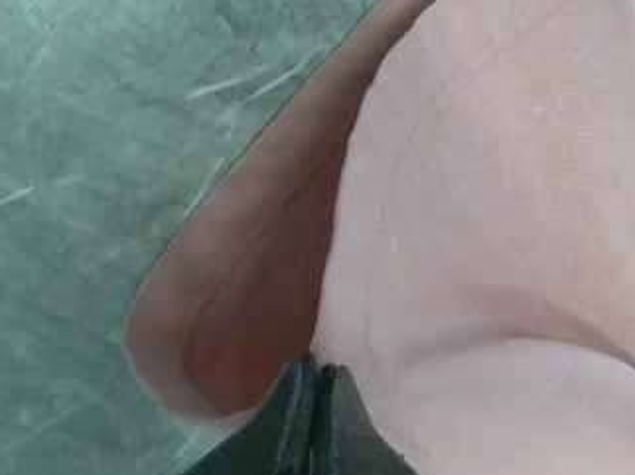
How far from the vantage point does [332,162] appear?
0.769 feet

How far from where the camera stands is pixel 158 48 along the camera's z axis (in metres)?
0.211

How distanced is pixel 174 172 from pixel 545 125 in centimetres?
11.9

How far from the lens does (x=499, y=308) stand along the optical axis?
25.4cm

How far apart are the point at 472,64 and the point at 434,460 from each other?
0.130m

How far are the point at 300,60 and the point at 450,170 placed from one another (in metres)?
0.056

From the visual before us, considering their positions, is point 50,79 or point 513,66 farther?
point 513,66

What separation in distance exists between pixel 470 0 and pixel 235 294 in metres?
0.113

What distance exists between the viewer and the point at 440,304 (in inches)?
9.51

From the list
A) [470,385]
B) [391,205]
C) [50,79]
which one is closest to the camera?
[50,79]

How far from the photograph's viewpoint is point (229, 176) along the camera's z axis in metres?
0.228

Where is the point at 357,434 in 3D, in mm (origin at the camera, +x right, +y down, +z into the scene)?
(6, 27, 104)

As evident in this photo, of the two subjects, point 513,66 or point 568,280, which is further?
point 568,280

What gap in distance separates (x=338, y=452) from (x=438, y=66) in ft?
0.525

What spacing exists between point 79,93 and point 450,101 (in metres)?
0.106

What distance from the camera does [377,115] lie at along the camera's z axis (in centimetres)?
22.1

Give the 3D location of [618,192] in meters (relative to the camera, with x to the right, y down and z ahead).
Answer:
(0.105, -0.016, 0.265)

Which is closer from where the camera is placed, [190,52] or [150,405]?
[190,52]

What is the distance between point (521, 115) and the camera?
246 mm

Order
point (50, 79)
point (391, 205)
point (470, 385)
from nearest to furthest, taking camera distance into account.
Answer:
point (50, 79) < point (391, 205) < point (470, 385)

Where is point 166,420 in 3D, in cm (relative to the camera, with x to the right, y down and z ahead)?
(-4.7, 5.7, 24.1)

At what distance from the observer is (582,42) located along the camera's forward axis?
250 mm

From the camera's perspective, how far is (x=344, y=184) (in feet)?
0.701
